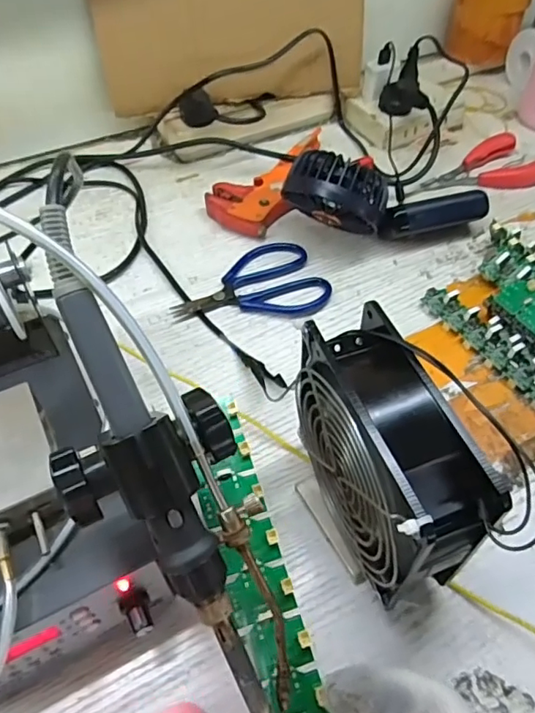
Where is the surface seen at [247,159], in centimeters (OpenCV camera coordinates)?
(-2.1, -20.2, 56.4)

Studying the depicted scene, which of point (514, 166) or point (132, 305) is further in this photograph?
point (514, 166)

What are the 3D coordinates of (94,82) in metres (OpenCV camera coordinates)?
(-0.173, -0.275, 0.553)

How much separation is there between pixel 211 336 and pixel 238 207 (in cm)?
13.7

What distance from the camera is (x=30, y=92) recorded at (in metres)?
0.534

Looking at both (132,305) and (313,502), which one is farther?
(132,305)

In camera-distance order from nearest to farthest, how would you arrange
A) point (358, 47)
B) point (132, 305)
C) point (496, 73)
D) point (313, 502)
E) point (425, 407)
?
point (425, 407) → point (313, 502) → point (132, 305) → point (358, 47) → point (496, 73)

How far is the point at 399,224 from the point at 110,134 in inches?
13.01

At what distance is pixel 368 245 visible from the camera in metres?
0.497

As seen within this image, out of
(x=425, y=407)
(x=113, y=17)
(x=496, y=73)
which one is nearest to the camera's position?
(x=425, y=407)

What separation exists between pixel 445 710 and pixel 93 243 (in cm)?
43.6

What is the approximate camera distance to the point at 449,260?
47.9cm

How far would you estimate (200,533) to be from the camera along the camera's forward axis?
0.199 m

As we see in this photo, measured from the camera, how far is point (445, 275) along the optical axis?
1.537 ft

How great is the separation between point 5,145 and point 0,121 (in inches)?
0.86

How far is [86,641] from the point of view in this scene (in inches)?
11.03

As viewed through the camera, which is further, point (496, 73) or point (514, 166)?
point (496, 73)

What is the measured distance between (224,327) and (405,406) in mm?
223

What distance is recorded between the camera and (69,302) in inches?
7.54

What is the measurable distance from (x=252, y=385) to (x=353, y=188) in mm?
172

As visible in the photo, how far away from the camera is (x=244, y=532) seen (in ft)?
0.679

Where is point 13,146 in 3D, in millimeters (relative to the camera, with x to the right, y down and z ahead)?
(-253, -209, 552)

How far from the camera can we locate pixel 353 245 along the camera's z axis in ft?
1.640
